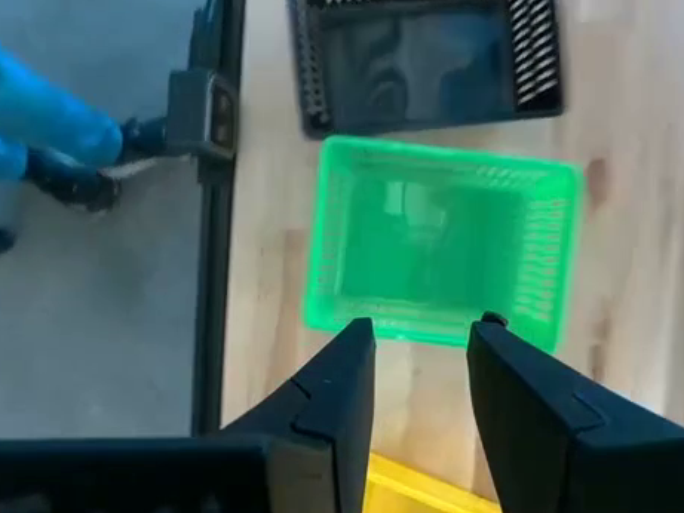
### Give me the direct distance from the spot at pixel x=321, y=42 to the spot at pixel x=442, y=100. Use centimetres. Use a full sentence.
As the crow flies, the spot at pixel x=321, y=42 to the spot at pixel x=442, y=100 is 9.3 cm.

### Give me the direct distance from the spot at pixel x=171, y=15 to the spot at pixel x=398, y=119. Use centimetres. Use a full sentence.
As the crow flies, the spot at pixel x=171, y=15 to the spot at pixel x=398, y=119 is 88.7 cm.

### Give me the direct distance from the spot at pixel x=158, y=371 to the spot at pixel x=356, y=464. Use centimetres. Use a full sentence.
As the crow flies, the spot at pixel x=158, y=371 to the spot at pixel x=356, y=464 is 113.5 cm.

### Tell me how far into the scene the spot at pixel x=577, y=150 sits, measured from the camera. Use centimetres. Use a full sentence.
Measured from the camera, the spot at pixel x=577, y=150 is 32.2 cm away.

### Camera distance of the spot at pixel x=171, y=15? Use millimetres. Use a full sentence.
The range from the camera to the spot at pixel x=171, y=15 is 1016 mm.

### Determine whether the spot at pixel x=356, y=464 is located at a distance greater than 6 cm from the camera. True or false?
True

